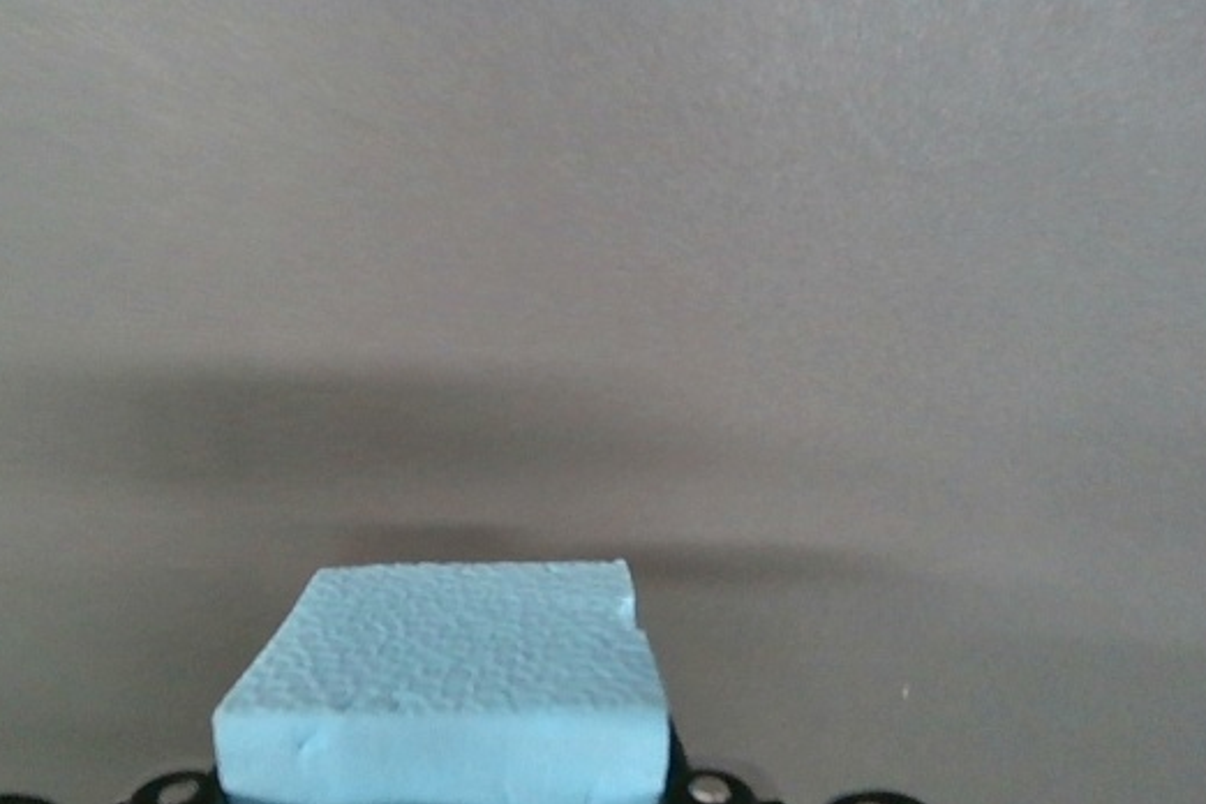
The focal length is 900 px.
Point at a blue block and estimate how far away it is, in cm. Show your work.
Location: (442, 745)
Endpoints: (218, 764), (666, 759)
Apparent size = √((666 - 218)² + (764 - 759)²) = 448 px
Physical size ≈ 6.0 cm
Distance = focal length × physical size / apparent size = 900 × 6.0 / 448 = 12.1 cm
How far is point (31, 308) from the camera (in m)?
0.238
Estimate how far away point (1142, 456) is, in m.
0.214
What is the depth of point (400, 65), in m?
0.215
